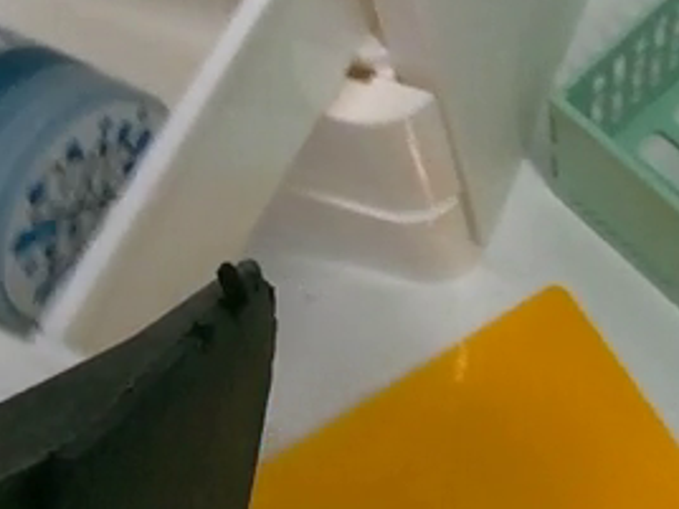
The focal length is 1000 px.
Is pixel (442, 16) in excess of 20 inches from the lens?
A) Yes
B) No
B
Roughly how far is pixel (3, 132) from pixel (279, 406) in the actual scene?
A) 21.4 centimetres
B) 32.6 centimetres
A
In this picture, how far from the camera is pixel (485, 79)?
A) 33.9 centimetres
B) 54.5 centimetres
A
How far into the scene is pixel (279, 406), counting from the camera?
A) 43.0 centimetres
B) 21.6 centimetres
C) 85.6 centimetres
A
